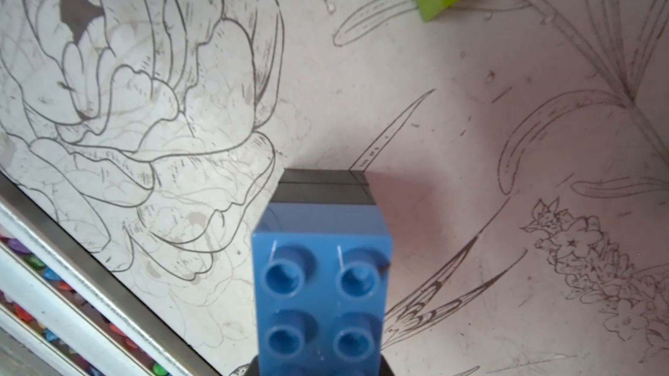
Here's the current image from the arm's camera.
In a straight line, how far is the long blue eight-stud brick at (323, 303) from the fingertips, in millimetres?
about 43mm
